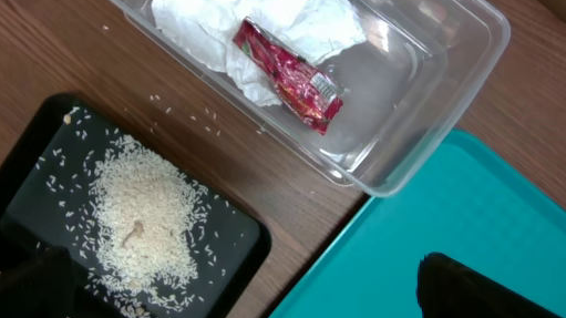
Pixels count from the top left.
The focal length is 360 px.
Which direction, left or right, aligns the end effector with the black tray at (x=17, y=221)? Left
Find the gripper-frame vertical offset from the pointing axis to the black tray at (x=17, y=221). 18 centimeters down
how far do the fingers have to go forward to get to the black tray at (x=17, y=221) 24 centimeters
